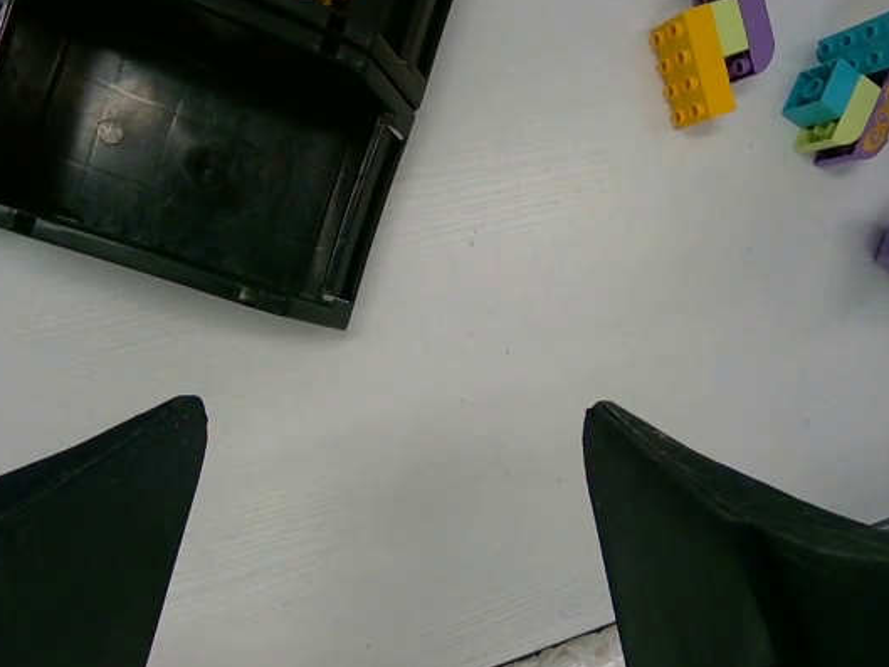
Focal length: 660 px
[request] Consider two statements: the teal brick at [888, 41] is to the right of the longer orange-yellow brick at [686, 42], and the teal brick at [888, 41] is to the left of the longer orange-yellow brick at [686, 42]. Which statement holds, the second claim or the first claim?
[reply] The first claim
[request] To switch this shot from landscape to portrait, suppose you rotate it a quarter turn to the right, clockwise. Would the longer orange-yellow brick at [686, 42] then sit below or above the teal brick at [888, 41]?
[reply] Above
